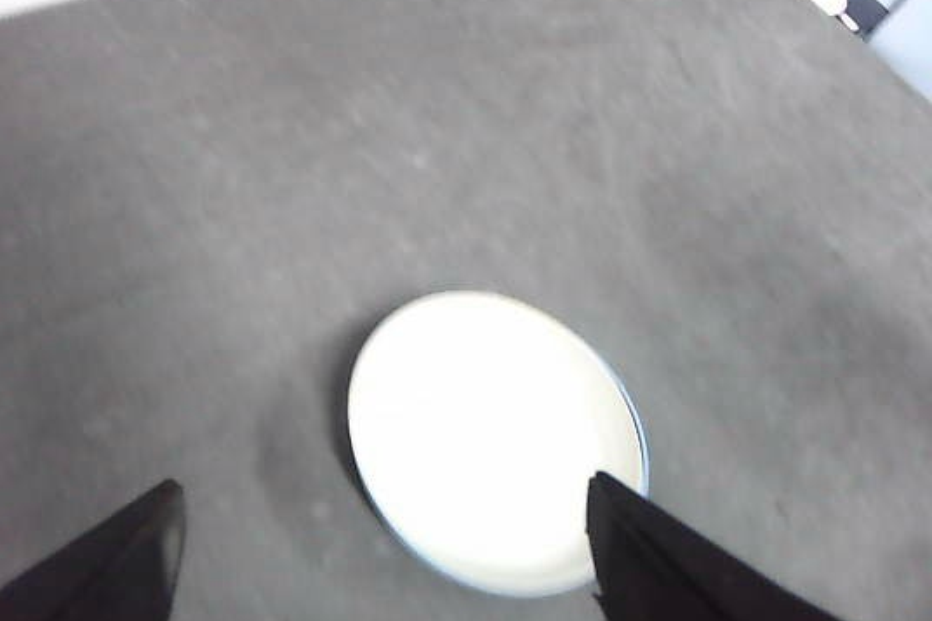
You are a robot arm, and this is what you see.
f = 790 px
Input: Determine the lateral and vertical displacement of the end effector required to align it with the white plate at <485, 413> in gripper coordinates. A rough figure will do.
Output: 0.07 m right, 0.19 m down
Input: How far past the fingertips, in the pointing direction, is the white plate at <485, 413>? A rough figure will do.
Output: Approx. 0.38 m
